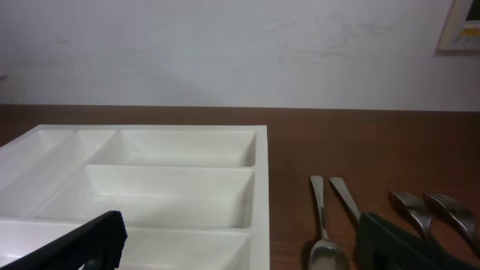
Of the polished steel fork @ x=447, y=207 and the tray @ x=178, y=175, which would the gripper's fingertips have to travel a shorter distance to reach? the tray
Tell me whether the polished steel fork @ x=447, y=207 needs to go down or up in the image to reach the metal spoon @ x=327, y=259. down
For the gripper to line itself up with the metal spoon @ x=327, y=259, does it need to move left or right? right
